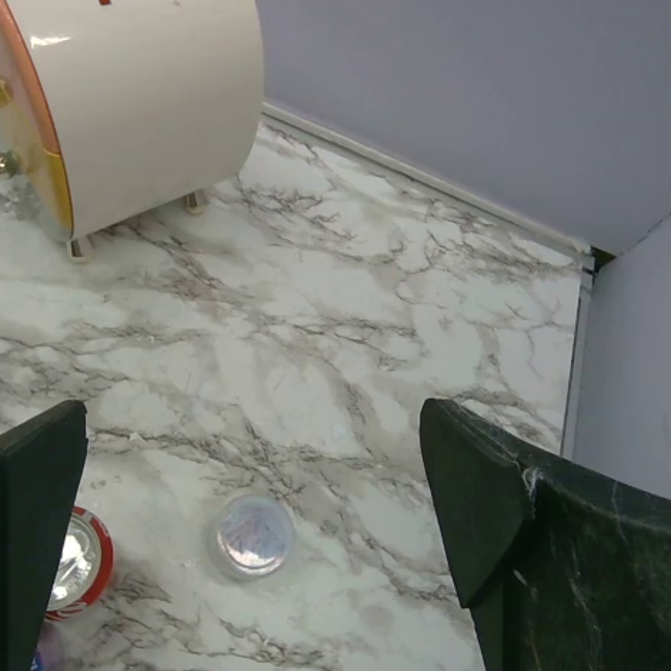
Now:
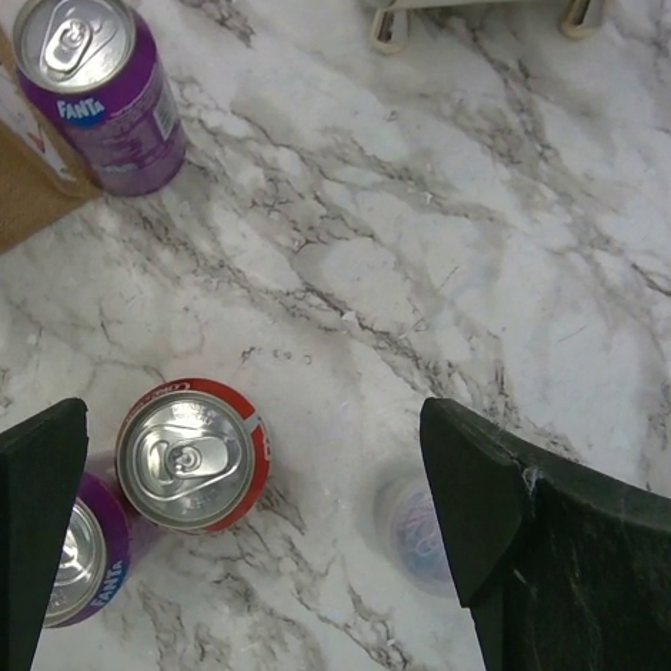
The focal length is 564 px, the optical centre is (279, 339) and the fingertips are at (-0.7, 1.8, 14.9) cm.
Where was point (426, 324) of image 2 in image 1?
[187, 418]
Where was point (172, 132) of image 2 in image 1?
out of view
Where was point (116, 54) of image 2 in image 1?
out of view
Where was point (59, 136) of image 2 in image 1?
out of view
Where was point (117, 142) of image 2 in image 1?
out of view
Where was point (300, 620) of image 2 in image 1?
[196, 666]
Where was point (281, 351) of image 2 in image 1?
[97, 482]
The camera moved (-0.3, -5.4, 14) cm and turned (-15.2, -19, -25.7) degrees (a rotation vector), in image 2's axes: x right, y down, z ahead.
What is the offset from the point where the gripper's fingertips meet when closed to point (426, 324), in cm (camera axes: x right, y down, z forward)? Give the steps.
Match in image 1: (187, 418)
Lens distortion: small
Without the rotation = (187, 418) rotated by (15.2, 19, 25.7) degrees = (379, 265)
Parallax in y = 265 - 324 = -59 px
Pixels from centre = 265 - 339 = -74 px
Depth = (focal length × move down - pixels from centre × move ahead) / parallax = (564 × (-5.4) - (-74) × 14) / (-59) = (-3045.6 - (-1036)) / (-59) = -2009.6 / (-59) = 34.1 cm
Right of the camera = (x - centre x) × depth / focal length = (426 - 279) × 34.1 / 564 = 8.9 cm
Down from the camera = (y - centre y) × depth / focal length = (324 - 339) × 34.1 / 564 = -0.9 cm
From the fingertips = (right, down, depth) - fingertips = (8.9, -0.9, 34.1) - (-0.7, 1.8, 14.9) = (9.6, -2.7, 19.2) cm
Is that point where the fingertips would close? no
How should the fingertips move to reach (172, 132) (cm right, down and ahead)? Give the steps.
Match in image 1: out of view, so can't triangulate
Estimated depth ≈ 30.5 cm
Right of the camera ≈ -5.9 cm
Down from the camera ≈ -11.3 cm
From the fingertips = (right, down, depth) - fingertips = (-5.9, -11.3, 30.5) - (-0.7, 1.8, 14.9) = (-5.2, -13.1, 15.6) cm
Is that point where the fingertips would close? no
